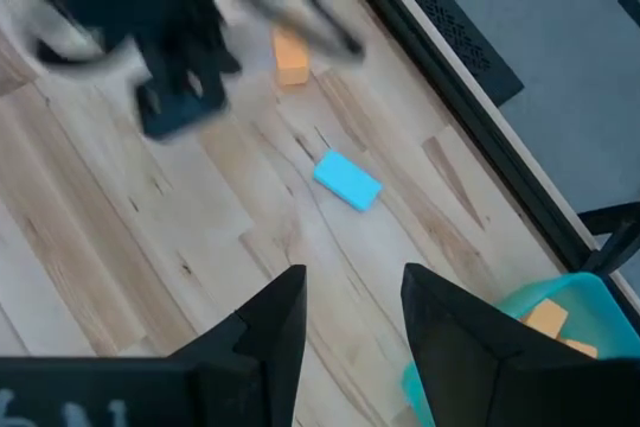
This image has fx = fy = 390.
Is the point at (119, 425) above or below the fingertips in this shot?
In the shot, the point at (119, 425) is below the fingertips.
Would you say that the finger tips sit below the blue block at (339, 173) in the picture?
Yes.
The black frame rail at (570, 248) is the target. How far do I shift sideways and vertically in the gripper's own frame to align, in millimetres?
Shift 234 millimetres right and 104 millimetres down.
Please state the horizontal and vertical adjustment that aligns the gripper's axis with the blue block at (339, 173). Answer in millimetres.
It's 9 millimetres right and 34 millimetres down.
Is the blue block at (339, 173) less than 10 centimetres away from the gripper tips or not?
no
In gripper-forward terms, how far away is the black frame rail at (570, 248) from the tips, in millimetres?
242 millimetres forward.
